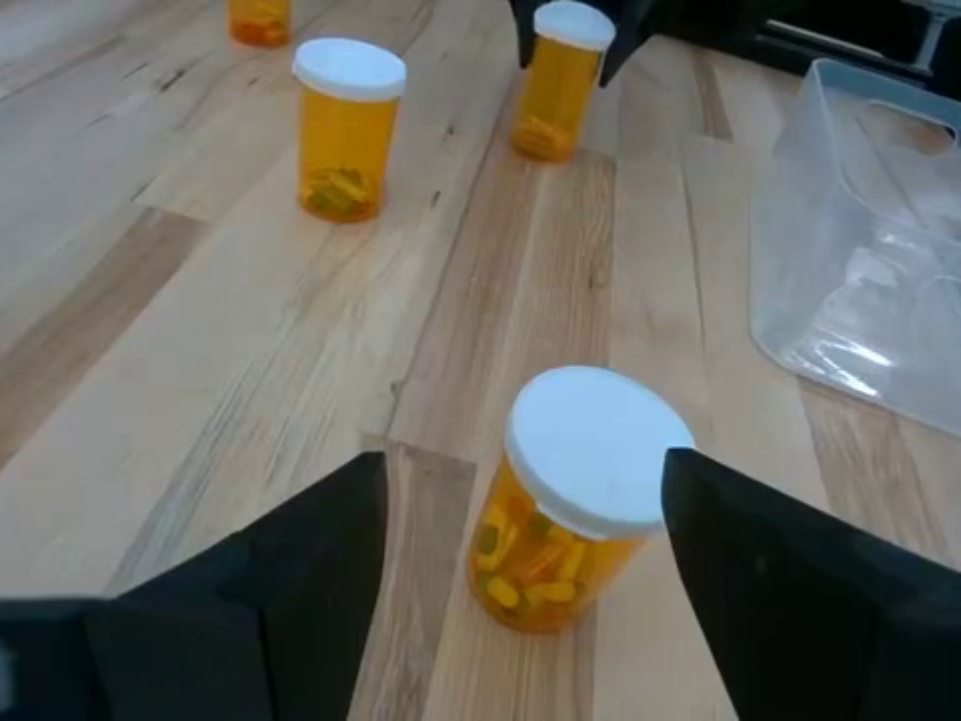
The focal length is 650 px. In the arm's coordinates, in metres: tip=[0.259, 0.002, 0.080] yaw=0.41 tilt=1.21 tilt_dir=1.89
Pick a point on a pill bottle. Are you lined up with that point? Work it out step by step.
Pill bottle: at (573, 511)
Spot straight below the gripper: (430, 699)
Error right in the picture ≈ 0.018 m
Error up in the picture ≈ 0.016 m
Picture right, in the arm's axes = (cos(yaw), sin(yaw)) = (cos(0.41), sin(0.41)) = (0.917, 0.399)
Picture up, in the arm's axes = (-sin(yaw), cos(yaw)) = (-0.399, 0.917)
Move = error right × picture right + error up × picture up = 0.018 × (0.917, 0.399) + 0.016 × (-0.399, 0.917) = (0.010, 0.022) m
New position = tip + move = (0.259, 0.002) + (0.010, 0.022) = (0.269, 0.024) m
Length of the move = √(0.010² + 0.022²) = 0.024 m
Lined up (within 0.02 m)? 0.024 ≥ 0.02, so no
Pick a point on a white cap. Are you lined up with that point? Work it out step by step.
White cap: at (595, 429)
Spot straight below the gripper: (430, 699)
Error right in the picture ≈ 0.025 m
Error up in the picture ≈ 0.037 m
Picture right, in the arm's axes = (cos(yaw), sin(yaw)) = (cos(0.41), sin(0.41)) = (0.917, 0.399)
Picture up, in the arm's axes = (-sin(yaw), cos(yaw)) = (-0.399, 0.917)
Move = error right × picture right + error up × picture up = 0.025 × (0.917, 0.399) + 0.037 × (-0.399, 0.917) = (0.008, 0.044) m
New position = tip + move = (0.259, 0.002) + (0.008, 0.044) = (0.267, 0.046) m
Length of the move = √(0.008² + 0.044²) = 0.045 m
Lined up (within 0.02 m)? 0.045 ≥ 0.02, so no
